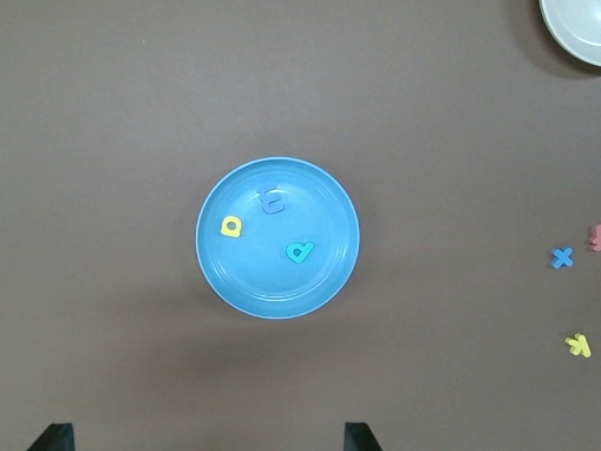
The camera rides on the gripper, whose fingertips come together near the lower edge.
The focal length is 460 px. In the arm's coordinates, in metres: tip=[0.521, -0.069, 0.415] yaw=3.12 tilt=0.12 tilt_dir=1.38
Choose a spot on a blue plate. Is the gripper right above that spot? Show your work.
Blue plate: at (276, 240)
Where the gripper would land: (238, 241)
Offset right in the image ≈ 0.048 m
Offset up in the image ≈ 0.000 m
Image right, in the arm's axes = (cos(yaw), sin(yaw)) = (cos(3.12), sin(3.12)) = (-1.000, 0.022)
Image up, in the arm's axes = (-sin(yaw), cos(yaw)) = (-0.022, -1.000)
Move = offset right × image right + offset up × image up = 0.048 × (-1.000, 0.022) + 0.000 × (-0.022, -1.000) = (-0.048, 0.001) m
New position = tip + move = (0.521, -0.069) + (-0.048, 0.001) = (0.473, -0.068) m
Distance to move = √((-0.048)² + 0.001²) = 0.048 m
Lined up (within 0.02 m)? 0.048 ≥ 0.02, so no
